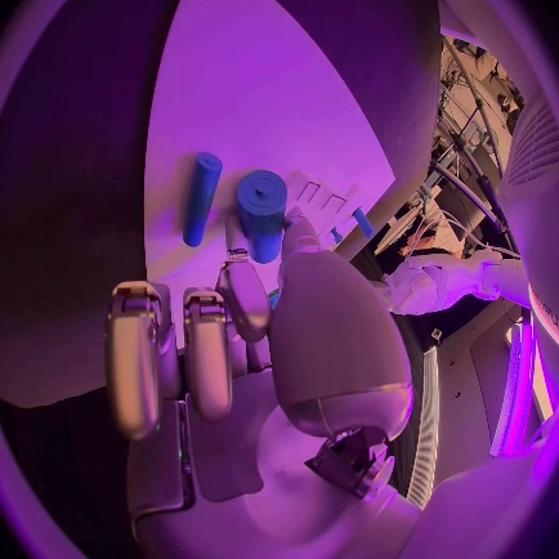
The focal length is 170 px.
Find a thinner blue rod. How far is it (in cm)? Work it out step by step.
Pixel: (201, 198)
Edge pixels: (186, 245), (211, 155)
Size in pixels = sqrt((211 - 186)^2 + (245 - 155)^2) = 93 px
Physical size ≈ 5.0 cm
Distance from the camera = focal length * physical size / size in pixels = 170 * 5.0 / 93 = 9.1 cm
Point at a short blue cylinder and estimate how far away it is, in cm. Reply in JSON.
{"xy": [262, 208], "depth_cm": 10.4}
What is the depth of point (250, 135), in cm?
9.0
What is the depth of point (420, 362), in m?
2.040
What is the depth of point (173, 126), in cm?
6.3
